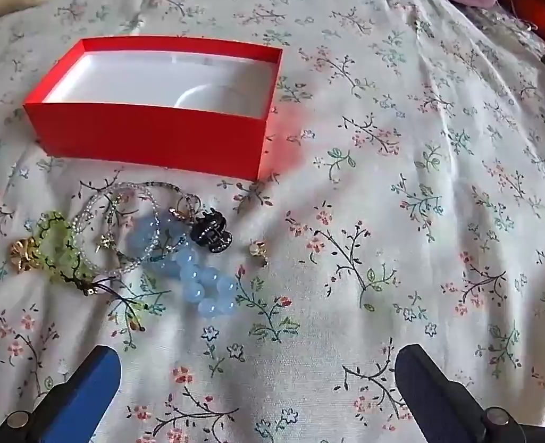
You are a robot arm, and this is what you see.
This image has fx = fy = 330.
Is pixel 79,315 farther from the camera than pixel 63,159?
No

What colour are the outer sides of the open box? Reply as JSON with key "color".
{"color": "red"}

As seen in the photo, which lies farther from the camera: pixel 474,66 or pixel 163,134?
Pixel 474,66

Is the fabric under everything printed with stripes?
No, the fabric has a floral print, with small sprigs of flowers and leaves.

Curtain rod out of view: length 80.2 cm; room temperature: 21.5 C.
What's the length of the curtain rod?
The curtain rod is 80.2 cm long.

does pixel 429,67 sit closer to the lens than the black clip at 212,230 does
No

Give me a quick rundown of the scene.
An open, empty box sits on floral fabric, with a small pile of beaded jewellery and a dark clip-like piece in front of it. A small gold-coloured piece lies just to the right of the pile. Two dark gripper fingers poke in at the bottom of the frame.

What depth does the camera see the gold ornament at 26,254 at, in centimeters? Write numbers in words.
Seventeen centimetres

